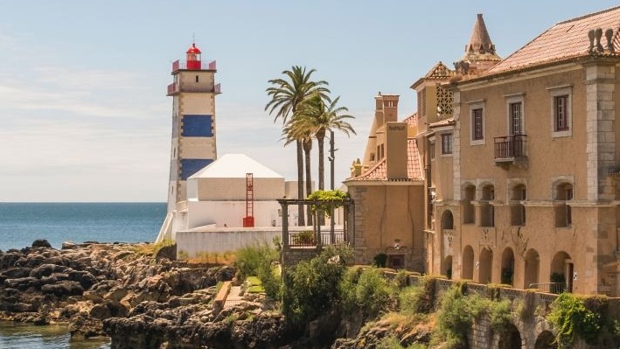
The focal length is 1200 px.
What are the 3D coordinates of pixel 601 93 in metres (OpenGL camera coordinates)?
(9.04, 2.53, -37.58)

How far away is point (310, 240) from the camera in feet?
183

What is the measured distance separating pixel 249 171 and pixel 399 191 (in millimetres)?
24402

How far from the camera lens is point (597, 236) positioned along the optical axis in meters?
37.6

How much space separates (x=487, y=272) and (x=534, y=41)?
29.0 ft

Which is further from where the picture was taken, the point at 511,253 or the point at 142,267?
the point at 142,267

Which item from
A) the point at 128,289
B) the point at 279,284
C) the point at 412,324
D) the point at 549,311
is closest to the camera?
the point at 549,311

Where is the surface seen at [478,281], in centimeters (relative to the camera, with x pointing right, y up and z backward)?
(639, -405, -4573)

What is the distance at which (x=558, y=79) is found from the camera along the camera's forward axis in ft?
130

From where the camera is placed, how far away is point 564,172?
3947 cm

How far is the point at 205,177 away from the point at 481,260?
1288 inches

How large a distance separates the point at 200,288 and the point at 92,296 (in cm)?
1358

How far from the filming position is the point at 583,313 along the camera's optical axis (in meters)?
34.2

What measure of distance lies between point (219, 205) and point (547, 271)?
1456 inches

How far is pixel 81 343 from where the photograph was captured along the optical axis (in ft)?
198

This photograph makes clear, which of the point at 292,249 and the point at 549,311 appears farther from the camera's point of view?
the point at 292,249

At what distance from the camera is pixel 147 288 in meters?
62.9

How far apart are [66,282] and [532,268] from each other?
40.9 meters

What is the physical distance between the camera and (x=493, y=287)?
39.1 meters

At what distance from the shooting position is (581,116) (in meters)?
38.4

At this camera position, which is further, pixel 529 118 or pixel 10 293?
pixel 10 293

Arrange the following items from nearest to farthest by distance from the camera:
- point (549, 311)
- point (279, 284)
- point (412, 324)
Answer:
point (549, 311), point (412, 324), point (279, 284)

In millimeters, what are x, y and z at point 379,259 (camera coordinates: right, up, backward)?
(3018, -3711, -52628)
